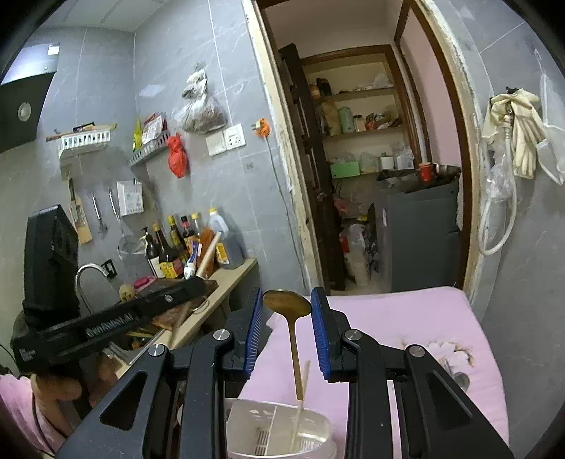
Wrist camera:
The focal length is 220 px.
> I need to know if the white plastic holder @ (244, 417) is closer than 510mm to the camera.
Yes.
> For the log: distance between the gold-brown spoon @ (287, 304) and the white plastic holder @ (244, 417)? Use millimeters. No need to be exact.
230mm.
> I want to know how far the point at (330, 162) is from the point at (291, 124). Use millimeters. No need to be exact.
1183mm.
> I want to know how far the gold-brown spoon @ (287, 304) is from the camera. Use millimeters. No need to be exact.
119mm.
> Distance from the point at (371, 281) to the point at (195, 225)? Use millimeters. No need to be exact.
1499mm.
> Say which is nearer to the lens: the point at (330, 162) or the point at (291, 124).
The point at (291, 124).
